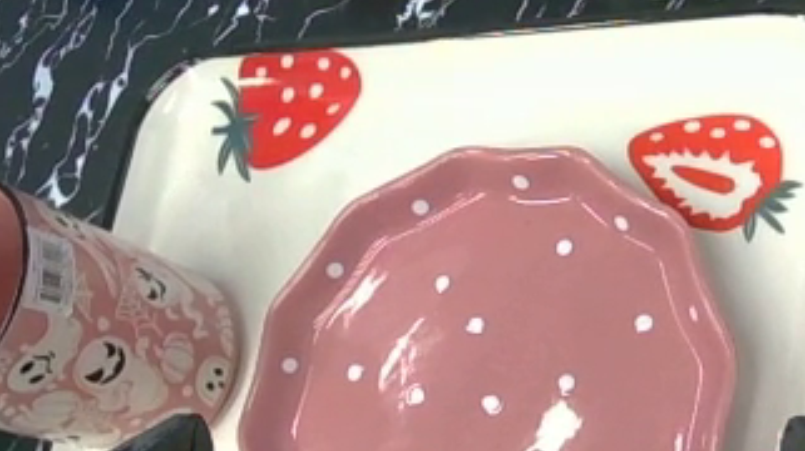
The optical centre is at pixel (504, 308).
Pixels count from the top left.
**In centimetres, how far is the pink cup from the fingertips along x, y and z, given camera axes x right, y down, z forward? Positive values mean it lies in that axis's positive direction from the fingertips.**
[-16.1, -1.5, 17.8]

